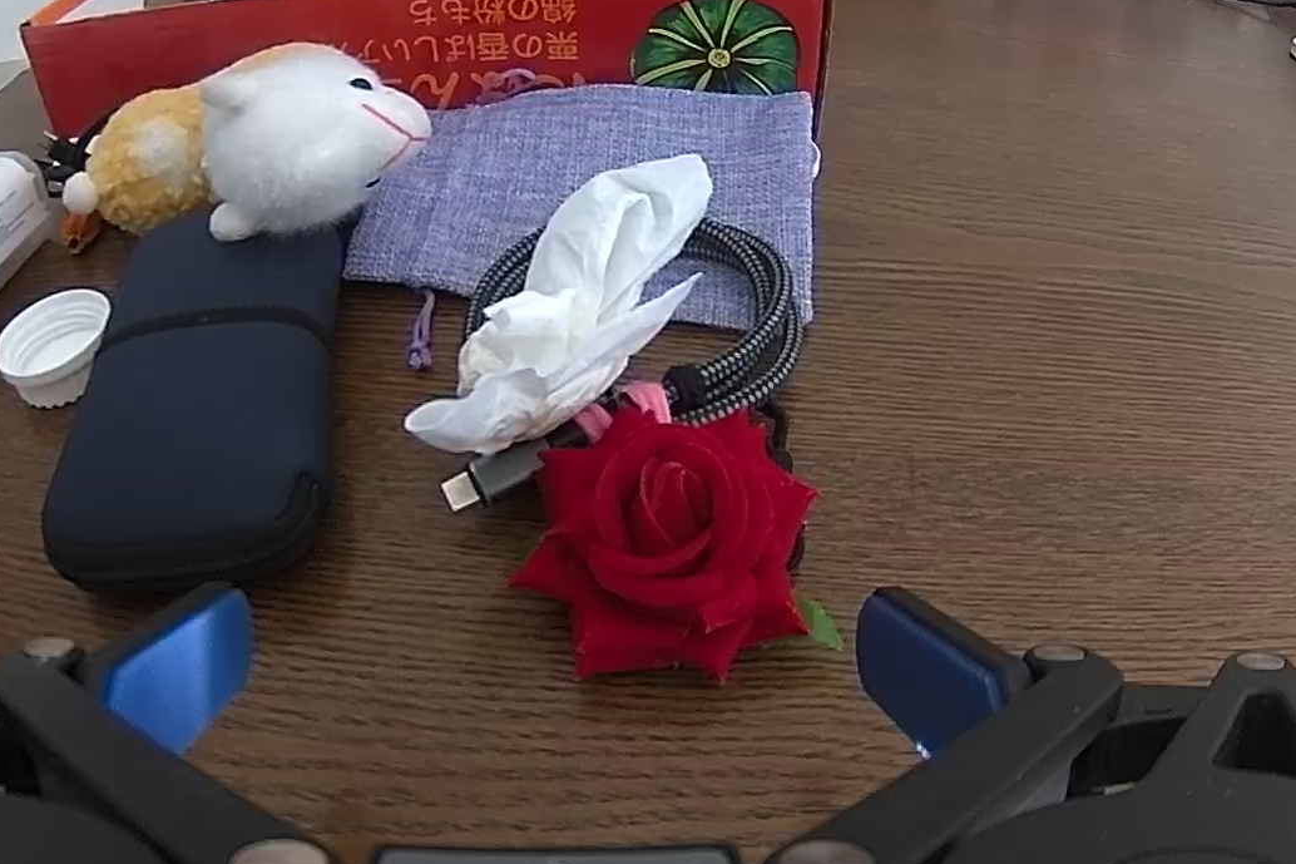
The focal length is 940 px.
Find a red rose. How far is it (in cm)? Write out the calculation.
Position in the image: (669, 538)
Edges: (543, 538), (789, 552)
Size in pixels = √((789 − 543)² + (552 − 538)²) = 246 px
Physical size ≈ 5.0 cm
Depth = focal length × physical size / size in pixels = 940 × 5.0 / 246 = 19.1 cm
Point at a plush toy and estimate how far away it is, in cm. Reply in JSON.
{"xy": [301, 124], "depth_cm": 23.5}
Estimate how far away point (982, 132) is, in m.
0.357
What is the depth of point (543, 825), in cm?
16.2
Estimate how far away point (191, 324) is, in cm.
23.8
